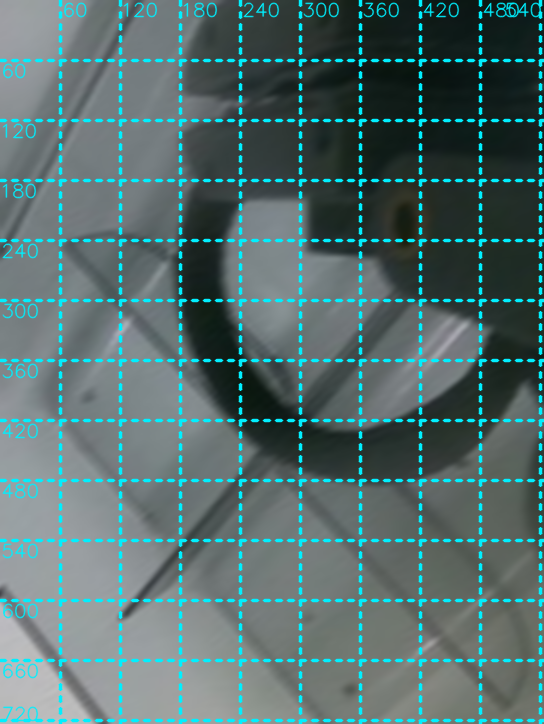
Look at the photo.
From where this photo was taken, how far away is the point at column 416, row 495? 19.2 centimetres
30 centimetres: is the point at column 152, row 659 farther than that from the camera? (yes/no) No
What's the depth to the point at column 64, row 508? 21.9 centimetres
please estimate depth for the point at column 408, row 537 19.4 centimetres
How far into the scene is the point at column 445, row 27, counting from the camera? 7.3 centimetres
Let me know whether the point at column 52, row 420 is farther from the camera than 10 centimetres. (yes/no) Yes
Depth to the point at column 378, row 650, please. 20.9 centimetres
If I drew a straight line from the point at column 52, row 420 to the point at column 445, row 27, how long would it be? 18.2 centimetres
